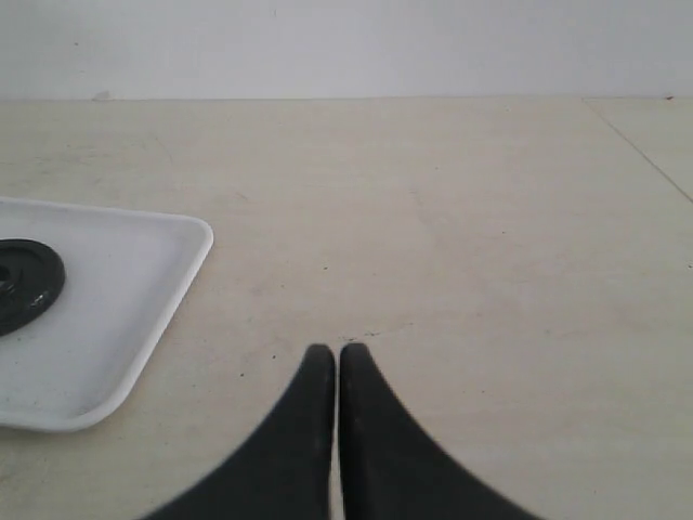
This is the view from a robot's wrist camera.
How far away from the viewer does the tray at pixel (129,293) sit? Estimated at 37.0 centimetres.
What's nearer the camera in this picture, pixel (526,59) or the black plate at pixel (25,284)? The black plate at pixel (25,284) is in front.
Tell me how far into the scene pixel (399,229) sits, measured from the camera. Its depth is about 43.8 centimetres.
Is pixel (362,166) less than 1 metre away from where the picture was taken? yes
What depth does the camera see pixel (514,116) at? It's about 62.0 centimetres away.
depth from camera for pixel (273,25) Its depth is about 59.9 centimetres.
